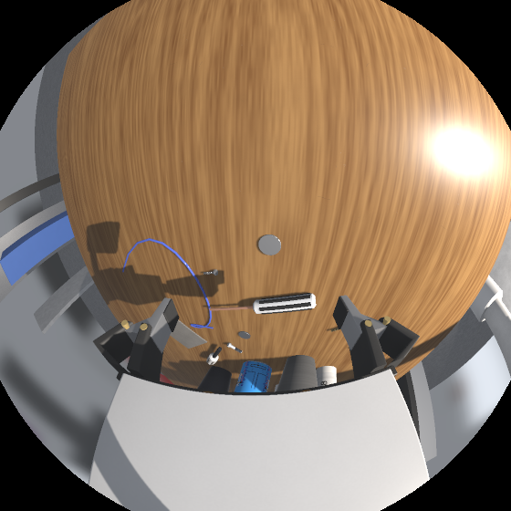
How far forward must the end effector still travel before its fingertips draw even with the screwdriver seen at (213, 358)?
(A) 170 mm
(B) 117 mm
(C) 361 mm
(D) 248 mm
B
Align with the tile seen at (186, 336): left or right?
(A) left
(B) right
A
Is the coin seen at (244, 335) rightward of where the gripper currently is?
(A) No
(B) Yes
A
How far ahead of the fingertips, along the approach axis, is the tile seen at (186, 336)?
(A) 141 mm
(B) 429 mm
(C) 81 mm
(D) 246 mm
A
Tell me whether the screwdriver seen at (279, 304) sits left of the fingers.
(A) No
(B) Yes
A
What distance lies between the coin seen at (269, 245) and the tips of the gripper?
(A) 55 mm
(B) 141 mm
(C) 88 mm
C
